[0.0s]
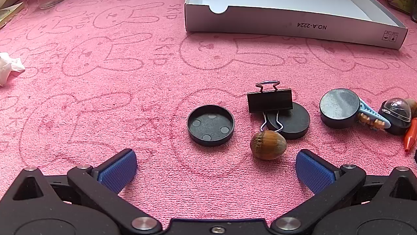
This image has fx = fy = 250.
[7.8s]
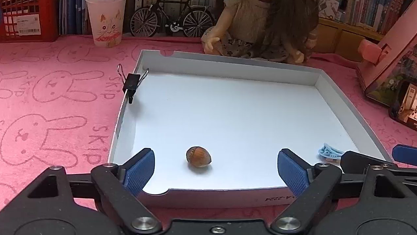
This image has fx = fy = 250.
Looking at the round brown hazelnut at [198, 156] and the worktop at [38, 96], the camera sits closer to the round brown hazelnut.
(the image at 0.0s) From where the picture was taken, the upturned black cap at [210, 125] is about 17.3 cm away.
